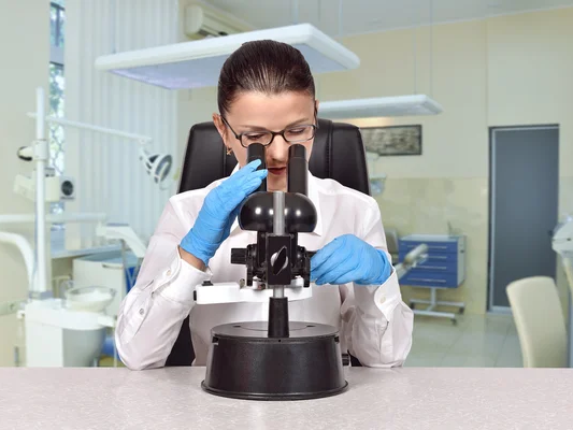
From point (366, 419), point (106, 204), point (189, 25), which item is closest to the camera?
point (366, 419)

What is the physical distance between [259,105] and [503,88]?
6170 mm

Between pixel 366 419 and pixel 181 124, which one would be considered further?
pixel 181 124

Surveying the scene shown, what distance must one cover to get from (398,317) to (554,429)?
16.7 inches

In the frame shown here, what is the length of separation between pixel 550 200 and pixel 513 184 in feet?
1.36

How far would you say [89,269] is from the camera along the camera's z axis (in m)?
3.91

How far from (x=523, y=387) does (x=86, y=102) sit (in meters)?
3.87

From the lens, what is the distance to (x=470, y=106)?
674 centimetres

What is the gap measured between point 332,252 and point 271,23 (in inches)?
250

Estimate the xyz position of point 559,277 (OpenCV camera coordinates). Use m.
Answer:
(2.76, 0.64, 6.35)

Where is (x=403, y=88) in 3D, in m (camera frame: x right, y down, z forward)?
(1.33, -1.43, 7.07)

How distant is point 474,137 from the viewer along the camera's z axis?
6.72m

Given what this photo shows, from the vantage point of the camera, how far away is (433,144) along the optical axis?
6.91 m

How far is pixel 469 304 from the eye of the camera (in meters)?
6.83

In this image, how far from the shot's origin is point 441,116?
6859 mm

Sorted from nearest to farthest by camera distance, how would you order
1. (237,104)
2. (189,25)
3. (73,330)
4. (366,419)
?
(366,419) < (237,104) < (73,330) < (189,25)

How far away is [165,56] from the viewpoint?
9.79 ft

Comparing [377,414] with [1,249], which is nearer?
[377,414]

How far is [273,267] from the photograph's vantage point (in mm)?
731

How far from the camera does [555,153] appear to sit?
662 centimetres

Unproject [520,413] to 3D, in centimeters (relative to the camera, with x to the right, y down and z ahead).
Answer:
(28, 24, 75)

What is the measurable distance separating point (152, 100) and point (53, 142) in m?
0.93

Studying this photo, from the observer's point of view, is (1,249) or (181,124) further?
(181,124)
